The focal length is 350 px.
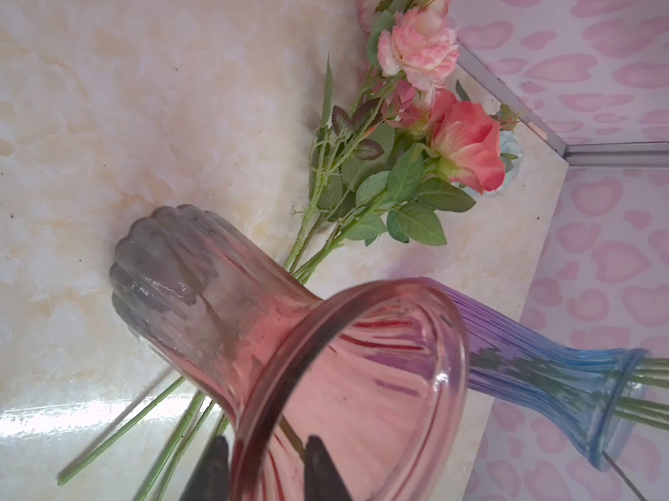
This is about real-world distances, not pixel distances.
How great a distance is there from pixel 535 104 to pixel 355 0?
404mm

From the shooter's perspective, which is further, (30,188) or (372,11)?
(372,11)

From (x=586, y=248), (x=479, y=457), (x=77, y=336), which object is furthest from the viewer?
(x=479, y=457)

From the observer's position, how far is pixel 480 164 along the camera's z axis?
1.151ft

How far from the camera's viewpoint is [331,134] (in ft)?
1.035

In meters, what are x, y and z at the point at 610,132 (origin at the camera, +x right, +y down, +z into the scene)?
(0.441, -0.181, 0.684)

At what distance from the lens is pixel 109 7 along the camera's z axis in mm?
204

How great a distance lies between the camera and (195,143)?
0.259 meters

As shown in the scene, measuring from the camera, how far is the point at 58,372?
0.714 feet

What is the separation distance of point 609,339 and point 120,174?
0.824m

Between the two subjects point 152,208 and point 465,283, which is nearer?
point 152,208

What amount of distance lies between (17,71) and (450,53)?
1.023 ft

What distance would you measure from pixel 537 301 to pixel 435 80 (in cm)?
62.7

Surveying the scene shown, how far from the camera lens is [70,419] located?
0.750 ft

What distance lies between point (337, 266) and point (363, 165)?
0.108m

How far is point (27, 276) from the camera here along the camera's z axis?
0.195 metres

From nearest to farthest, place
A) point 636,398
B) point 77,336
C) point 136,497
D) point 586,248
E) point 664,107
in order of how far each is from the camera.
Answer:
1. point 77,336
2. point 136,497
3. point 636,398
4. point 664,107
5. point 586,248

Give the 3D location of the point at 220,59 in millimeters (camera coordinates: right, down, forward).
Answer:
(-91, -140, 261)

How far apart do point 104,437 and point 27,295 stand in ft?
0.422

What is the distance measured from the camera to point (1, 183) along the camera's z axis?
178 mm

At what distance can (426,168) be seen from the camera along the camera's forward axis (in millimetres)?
368

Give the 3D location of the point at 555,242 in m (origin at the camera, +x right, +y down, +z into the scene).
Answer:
(0.424, -0.013, 0.796)

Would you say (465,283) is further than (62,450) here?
Yes
